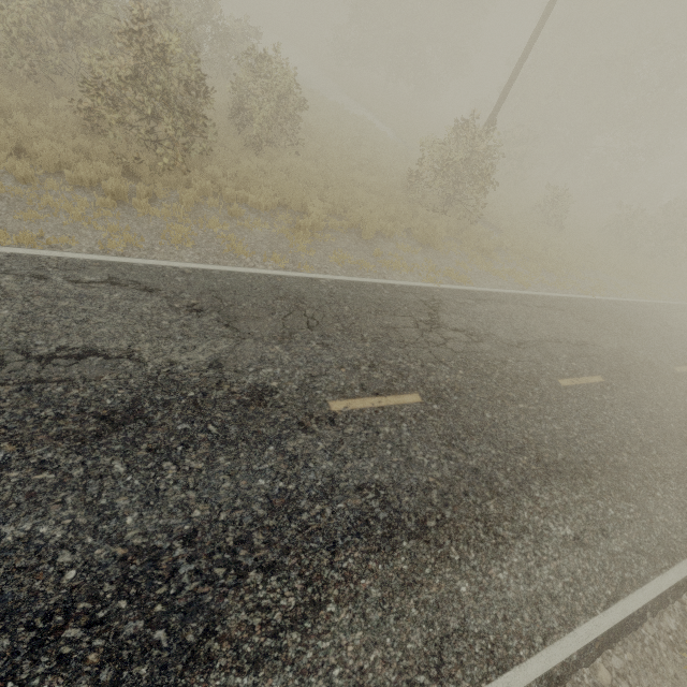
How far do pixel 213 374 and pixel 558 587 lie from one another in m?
5.68

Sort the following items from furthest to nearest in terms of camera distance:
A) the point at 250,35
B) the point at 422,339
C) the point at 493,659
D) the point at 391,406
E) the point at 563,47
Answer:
the point at 563,47 > the point at 250,35 > the point at 422,339 > the point at 391,406 > the point at 493,659

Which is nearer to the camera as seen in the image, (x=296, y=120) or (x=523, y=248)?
(x=296, y=120)

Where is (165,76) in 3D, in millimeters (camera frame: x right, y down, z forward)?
(-4404, -6613, 8516)

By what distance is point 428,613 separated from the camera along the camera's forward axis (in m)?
3.94

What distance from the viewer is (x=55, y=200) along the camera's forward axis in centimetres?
717

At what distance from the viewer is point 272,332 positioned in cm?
617

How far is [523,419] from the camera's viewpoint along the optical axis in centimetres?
671

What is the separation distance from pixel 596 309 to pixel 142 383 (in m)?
14.0

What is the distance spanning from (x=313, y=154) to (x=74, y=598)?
14.9 metres

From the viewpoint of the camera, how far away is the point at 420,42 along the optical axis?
27.2 metres

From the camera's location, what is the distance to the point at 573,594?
4684mm

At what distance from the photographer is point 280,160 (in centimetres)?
1249

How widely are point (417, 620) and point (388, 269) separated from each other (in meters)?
7.78

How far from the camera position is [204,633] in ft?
10.5

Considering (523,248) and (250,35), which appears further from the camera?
(250,35)

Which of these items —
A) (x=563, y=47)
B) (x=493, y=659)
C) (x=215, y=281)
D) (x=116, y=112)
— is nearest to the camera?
(x=493, y=659)

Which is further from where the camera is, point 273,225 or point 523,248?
point 523,248

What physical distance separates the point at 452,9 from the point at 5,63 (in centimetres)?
3093

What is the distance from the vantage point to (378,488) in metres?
4.73
